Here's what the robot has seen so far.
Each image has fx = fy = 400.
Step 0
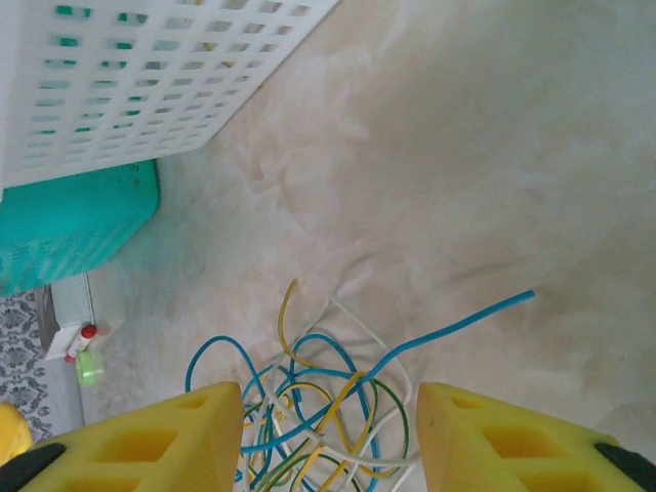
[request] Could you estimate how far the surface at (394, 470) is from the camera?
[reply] 14.6 centimetres
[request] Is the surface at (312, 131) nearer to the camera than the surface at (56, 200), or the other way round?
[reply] the surface at (312, 131)
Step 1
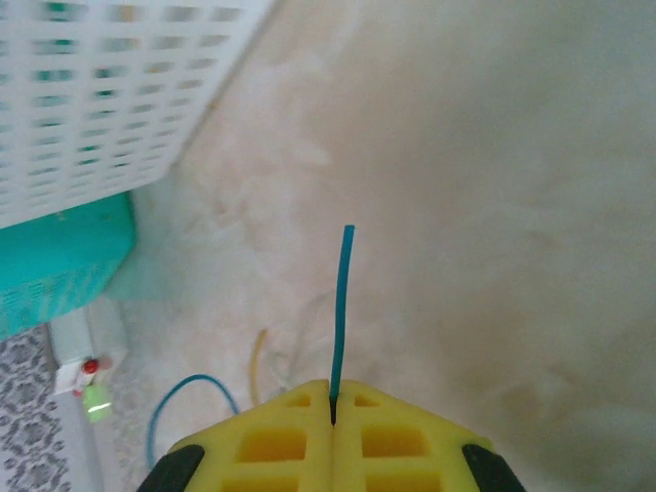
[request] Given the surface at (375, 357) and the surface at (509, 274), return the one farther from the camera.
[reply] the surface at (375, 357)
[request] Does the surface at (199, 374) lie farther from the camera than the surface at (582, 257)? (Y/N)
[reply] Y
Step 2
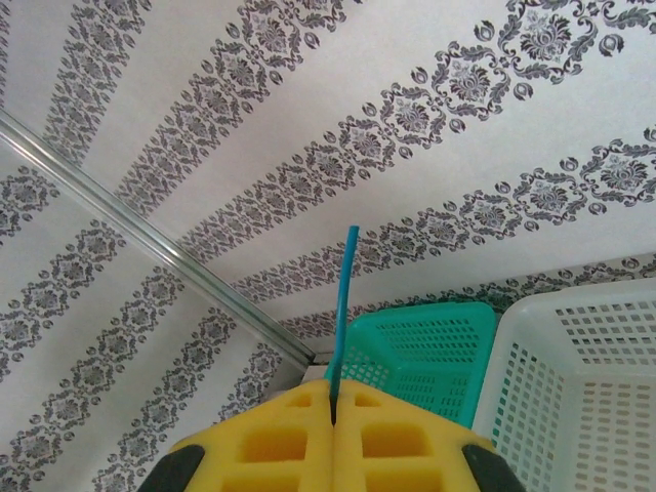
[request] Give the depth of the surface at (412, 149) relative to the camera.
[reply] 39.2 centimetres
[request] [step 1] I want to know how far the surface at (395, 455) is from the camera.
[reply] 7.2 centimetres
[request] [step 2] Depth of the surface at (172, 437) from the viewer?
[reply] 72.3 centimetres
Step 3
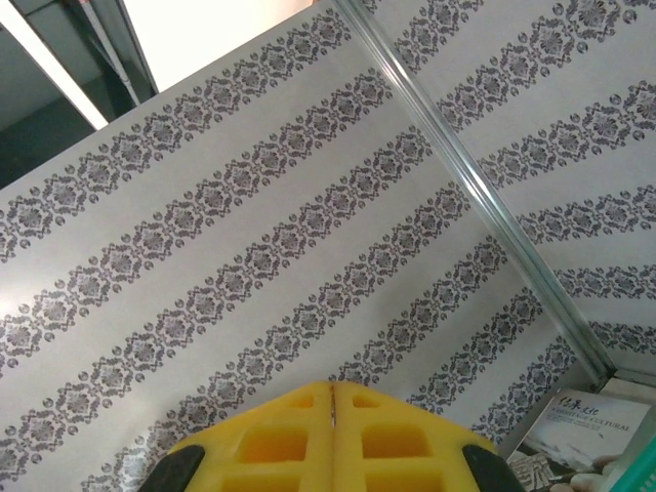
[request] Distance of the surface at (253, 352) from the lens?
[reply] 68.7 centimetres
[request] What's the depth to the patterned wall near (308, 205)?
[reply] 72.4 centimetres
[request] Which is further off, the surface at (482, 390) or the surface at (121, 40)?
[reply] the surface at (121, 40)
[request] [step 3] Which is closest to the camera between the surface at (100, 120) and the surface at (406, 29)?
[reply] the surface at (406, 29)
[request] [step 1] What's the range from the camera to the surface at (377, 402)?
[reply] 7.9 centimetres
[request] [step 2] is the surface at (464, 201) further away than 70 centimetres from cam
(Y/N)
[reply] N
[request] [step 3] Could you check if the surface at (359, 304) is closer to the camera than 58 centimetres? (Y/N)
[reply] N
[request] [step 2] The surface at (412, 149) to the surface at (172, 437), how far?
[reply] 65.7 centimetres
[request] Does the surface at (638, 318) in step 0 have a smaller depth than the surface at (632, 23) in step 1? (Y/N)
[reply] N
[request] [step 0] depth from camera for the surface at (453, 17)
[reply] 11.9 centimetres
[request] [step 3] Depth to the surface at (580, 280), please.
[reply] 75.6 centimetres
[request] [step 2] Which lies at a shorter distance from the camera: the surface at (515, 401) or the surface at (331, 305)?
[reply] the surface at (515, 401)
